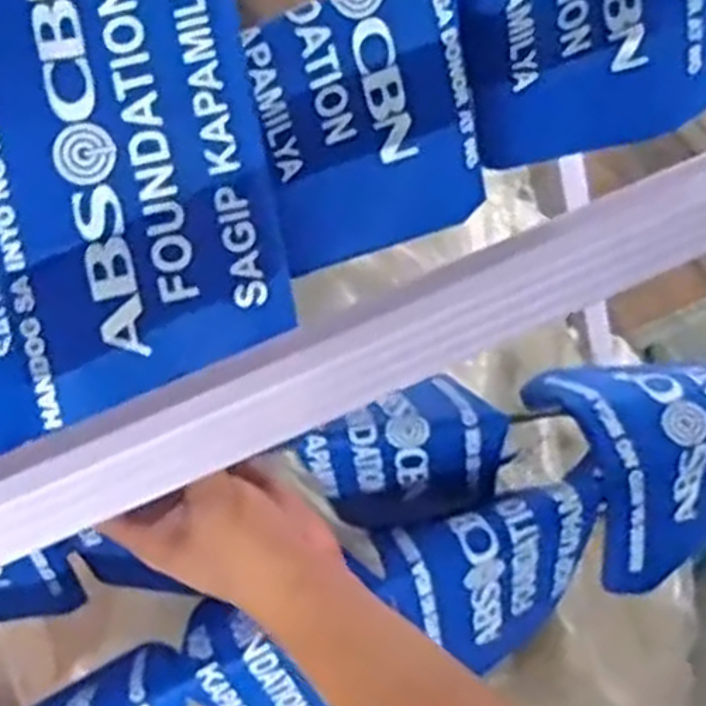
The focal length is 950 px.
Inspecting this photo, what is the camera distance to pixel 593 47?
610mm

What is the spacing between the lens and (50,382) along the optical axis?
451 millimetres

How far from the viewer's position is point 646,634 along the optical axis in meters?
0.962

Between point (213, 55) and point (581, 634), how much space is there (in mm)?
674

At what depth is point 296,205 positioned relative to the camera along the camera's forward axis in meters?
0.578

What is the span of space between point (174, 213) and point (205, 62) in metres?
0.075

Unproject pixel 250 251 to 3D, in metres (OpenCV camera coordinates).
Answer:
(-0.052, -0.051, 0.472)

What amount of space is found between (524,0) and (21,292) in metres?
0.341

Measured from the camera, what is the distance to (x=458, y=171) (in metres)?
0.597

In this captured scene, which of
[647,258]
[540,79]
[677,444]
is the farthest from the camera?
[677,444]

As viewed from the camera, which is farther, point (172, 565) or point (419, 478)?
point (419, 478)

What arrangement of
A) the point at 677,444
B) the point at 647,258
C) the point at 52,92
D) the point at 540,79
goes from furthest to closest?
the point at 677,444 → the point at 540,79 → the point at 52,92 → the point at 647,258

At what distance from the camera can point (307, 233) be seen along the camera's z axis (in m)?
0.589

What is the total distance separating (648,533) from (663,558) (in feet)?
0.087

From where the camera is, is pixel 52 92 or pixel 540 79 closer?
pixel 52 92

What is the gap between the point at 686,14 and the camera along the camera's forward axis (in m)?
0.616

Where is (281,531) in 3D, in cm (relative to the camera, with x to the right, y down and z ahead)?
(-3.6, 8.6, 46.0)

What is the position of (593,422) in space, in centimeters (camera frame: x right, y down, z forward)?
(16.5, 4.8, 69.2)

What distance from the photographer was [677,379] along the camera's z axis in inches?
27.59

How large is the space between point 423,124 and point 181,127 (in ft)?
0.569

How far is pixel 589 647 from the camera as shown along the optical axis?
912mm

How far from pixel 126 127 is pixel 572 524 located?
0.421 meters
